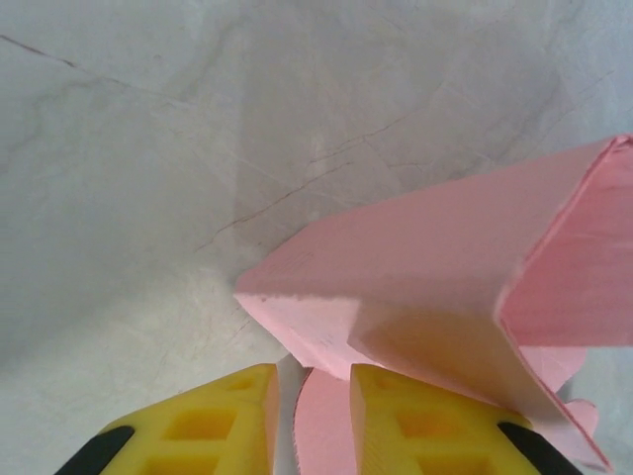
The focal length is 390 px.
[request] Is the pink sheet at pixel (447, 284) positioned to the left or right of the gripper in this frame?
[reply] Looks like right.
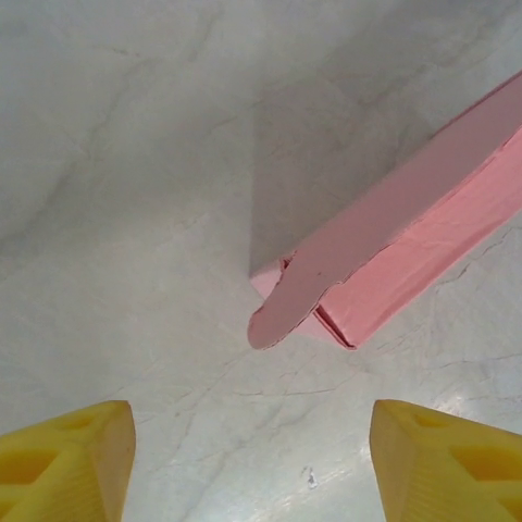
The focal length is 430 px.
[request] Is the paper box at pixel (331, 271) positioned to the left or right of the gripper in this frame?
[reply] Looks like right.
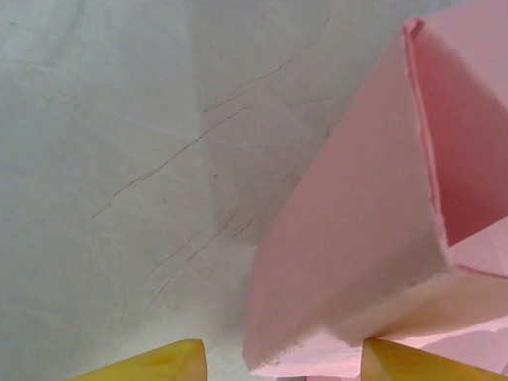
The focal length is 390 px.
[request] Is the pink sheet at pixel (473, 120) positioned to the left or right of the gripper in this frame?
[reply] Looks like right.
